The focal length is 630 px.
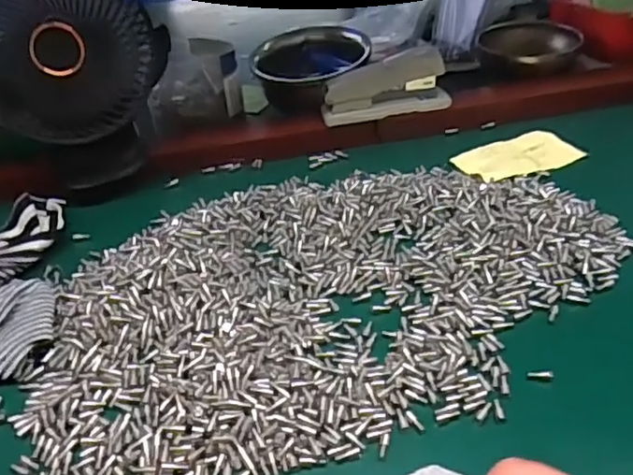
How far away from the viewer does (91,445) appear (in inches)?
13.98

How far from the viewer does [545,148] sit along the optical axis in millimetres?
587

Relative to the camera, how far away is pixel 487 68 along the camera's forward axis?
702 mm

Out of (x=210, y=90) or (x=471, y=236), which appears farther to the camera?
(x=210, y=90)

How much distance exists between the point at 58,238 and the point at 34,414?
0.607ft

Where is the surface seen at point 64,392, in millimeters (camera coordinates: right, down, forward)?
(-156, 96, 391)

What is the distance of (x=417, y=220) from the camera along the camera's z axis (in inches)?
19.81

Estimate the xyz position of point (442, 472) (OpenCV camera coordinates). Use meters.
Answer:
(0.064, 0.119, 0.319)

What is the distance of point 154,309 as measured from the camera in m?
0.438

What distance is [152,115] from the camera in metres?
0.645

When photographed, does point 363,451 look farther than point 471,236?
No

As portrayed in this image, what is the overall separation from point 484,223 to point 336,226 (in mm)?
114

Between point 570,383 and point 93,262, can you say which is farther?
point 93,262

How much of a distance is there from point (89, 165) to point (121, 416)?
25.3 centimetres

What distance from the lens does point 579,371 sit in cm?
37.9

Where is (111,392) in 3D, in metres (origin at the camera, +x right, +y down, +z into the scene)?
(-0.126, 0.095, 0.387)

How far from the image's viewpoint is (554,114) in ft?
2.304

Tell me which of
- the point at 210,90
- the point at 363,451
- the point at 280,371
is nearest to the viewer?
the point at 363,451

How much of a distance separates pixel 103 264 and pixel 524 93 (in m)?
0.485

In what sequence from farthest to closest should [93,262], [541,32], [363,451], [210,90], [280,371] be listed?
[541,32], [210,90], [93,262], [280,371], [363,451]

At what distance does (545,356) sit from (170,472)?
228 millimetres

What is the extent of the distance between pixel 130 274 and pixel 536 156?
0.369 m

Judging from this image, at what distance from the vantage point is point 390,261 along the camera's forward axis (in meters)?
0.466
